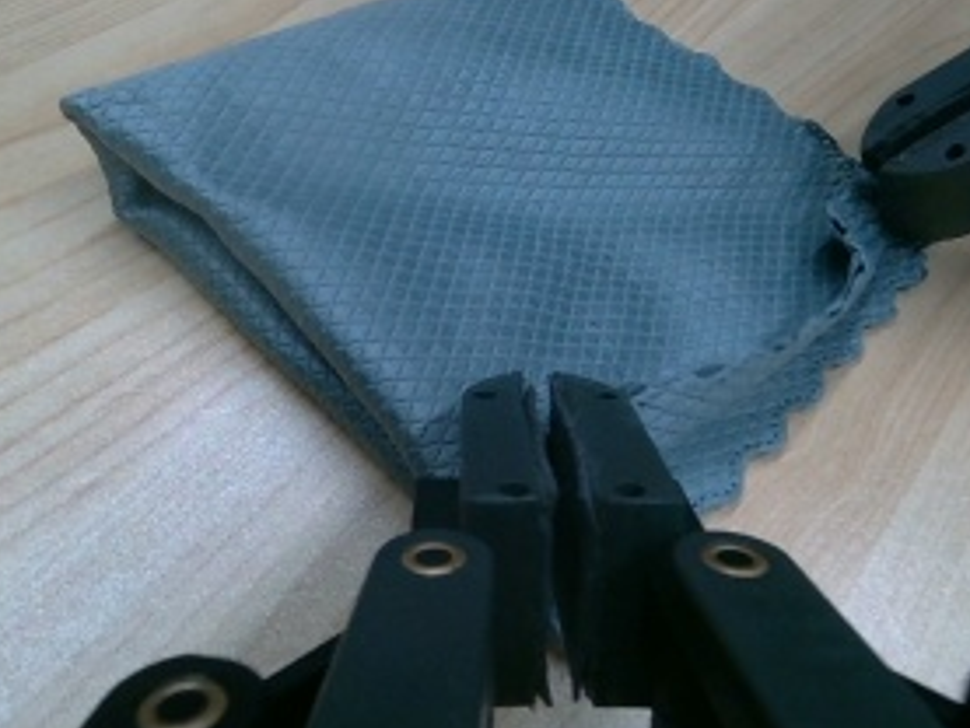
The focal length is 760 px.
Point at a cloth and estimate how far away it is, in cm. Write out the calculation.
Position in the image: (470, 190)
Opposite edges: (305, 26), (768, 447)
Span in pixels = sqrt((768 - 305)^2 + (447 - 26)^2) = 626 px
Physical span ≈ 10.8 cm
Depth = focal length * physical span / span in pixels = 760 * 10.8 / 626 = 13.1 cm
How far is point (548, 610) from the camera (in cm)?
7.5
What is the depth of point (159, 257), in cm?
12.7
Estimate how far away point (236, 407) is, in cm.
11.8
